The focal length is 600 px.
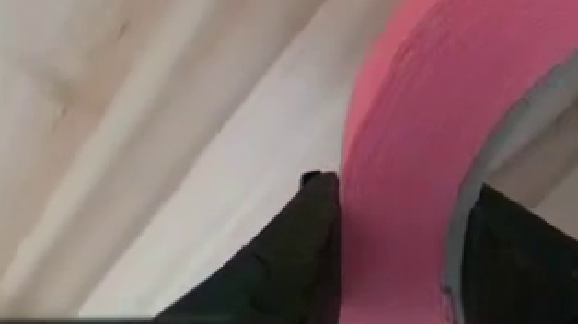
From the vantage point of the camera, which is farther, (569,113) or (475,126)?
(569,113)

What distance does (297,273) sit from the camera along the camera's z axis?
70mm

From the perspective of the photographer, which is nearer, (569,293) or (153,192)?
(569,293)

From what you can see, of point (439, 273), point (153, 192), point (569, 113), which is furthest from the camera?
point (153, 192)

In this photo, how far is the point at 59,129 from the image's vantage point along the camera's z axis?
0.468 feet

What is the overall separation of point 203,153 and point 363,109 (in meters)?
0.067

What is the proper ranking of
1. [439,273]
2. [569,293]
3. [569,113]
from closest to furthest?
[569,293] < [439,273] < [569,113]

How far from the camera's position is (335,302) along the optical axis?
0.090 meters

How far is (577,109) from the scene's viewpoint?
4.78 inches

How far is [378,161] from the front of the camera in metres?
0.081

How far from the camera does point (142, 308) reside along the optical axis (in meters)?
0.167

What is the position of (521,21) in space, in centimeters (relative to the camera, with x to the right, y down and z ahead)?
(2.9, -1.7, 7.0)

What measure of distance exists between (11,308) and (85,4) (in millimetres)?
92

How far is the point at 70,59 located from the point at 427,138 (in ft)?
0.289

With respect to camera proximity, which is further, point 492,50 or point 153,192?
point 153,192

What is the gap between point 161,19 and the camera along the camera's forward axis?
0.126m

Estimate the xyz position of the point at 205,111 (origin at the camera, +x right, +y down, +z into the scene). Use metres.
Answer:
(-0.018, -0.012, 0.135)

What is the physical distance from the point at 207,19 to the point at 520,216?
0.074 meters

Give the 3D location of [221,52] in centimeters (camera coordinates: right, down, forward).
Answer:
(-1.4, -2.3, 12.7)

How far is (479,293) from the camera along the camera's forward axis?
8.7 centimetres

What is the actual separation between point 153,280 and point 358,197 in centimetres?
9.3

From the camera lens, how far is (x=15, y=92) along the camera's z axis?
140mm

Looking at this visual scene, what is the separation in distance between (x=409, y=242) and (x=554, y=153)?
59mm
